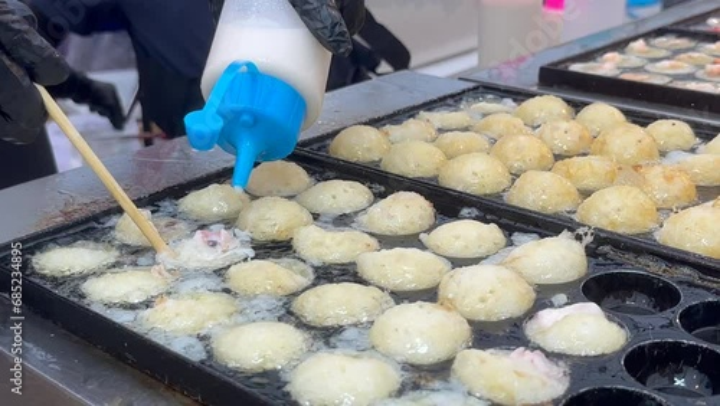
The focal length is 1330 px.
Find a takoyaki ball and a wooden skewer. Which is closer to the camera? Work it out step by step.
Takoyaki ball: pixel (576, 331), depth: about 54.5 cm
Wooden skewer: pixel (102, 173), depth: about 61.4 cm
Depths: 54.5 < 61.4
Closer: takoyaki ball
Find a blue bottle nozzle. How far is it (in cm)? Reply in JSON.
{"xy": [248, 118], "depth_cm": 59.0}
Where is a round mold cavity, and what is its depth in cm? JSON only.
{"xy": [631, 292], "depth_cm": 59.9}
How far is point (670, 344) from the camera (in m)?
0.542
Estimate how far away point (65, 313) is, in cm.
57.6
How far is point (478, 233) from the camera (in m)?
0.632
